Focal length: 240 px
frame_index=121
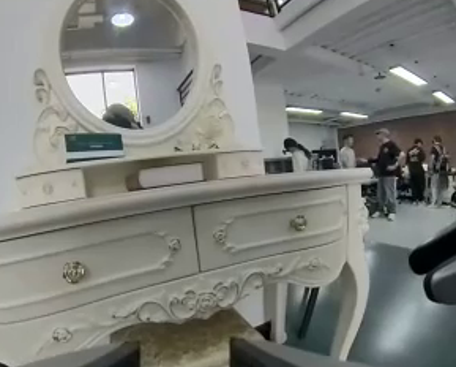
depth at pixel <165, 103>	75 cm
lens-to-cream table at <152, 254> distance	34 cm
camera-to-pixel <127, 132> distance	64 cm
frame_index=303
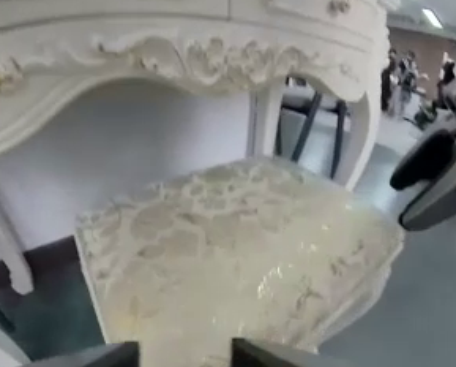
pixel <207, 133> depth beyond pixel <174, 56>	58 cm
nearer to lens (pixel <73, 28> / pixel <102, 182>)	pixel <73, 28>
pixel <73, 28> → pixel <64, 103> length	7 cm
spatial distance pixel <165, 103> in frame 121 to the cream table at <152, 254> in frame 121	56 cm
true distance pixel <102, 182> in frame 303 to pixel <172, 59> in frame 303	52 cm
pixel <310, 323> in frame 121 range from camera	105 cm
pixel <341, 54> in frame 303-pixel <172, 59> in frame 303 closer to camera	pixel <172, 59> in frame 303
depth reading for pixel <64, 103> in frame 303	19 cm
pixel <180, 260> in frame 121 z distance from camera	37 cm
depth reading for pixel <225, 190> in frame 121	39 cm
